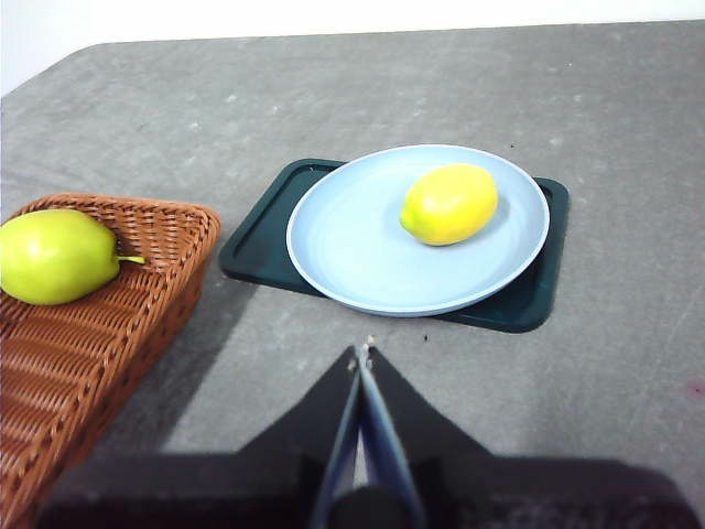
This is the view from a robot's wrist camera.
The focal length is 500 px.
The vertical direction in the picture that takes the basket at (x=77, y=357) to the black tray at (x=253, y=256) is up.
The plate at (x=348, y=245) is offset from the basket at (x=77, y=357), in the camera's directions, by 0.194 m right, 0.083 m up and 0.042 m forward.
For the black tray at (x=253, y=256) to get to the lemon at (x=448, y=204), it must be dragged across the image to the right.
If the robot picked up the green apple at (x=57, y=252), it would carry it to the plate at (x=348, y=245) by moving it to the right in the frame.
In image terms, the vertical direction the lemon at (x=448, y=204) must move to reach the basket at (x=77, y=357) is down.
